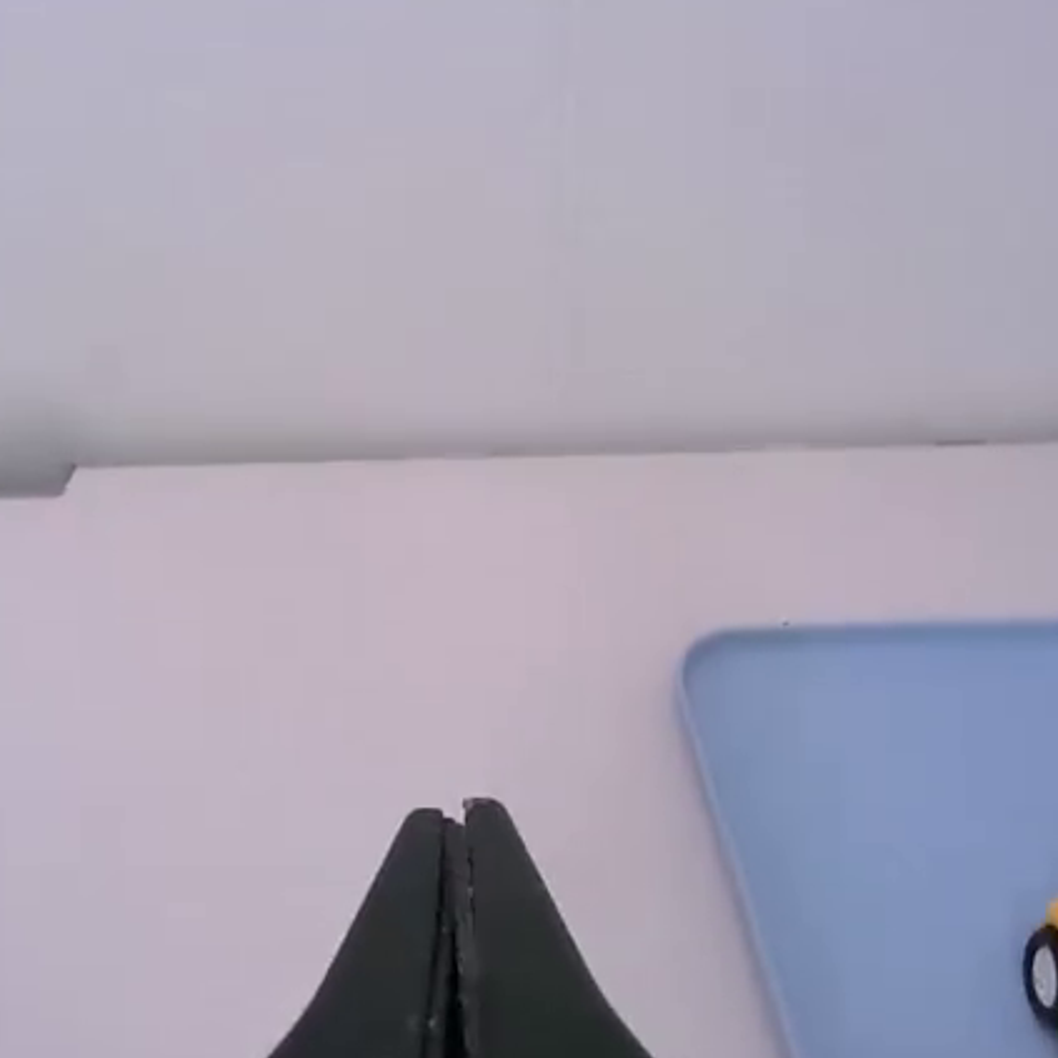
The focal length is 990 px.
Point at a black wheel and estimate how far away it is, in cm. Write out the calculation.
Pixel: (1049, 961)
Edge pixels: (1049, 926), (1049, 1024)
Size in pixels = 1024 − 926 = 98 px
True size ≈ 2.8 cm
Distance = focal length × true size / size in pixels = 990 × 2.8 / 98 = 28.3 cm
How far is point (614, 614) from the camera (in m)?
0.466
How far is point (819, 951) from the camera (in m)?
0.316
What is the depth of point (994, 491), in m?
0.551
